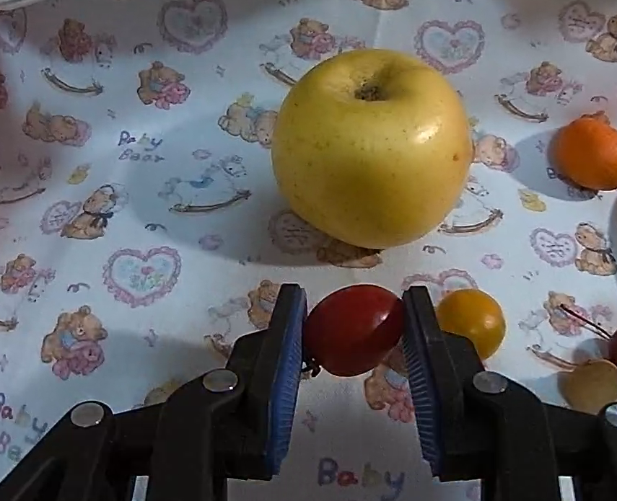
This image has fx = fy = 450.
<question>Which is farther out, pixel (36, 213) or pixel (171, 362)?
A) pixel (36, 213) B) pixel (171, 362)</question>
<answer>A)</answer>
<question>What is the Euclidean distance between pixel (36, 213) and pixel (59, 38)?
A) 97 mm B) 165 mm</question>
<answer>A)</answer>
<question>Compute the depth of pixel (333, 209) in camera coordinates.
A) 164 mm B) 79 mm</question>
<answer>A)</answer>
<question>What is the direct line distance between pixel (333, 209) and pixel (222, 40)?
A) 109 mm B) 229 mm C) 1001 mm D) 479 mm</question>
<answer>A)</answer>
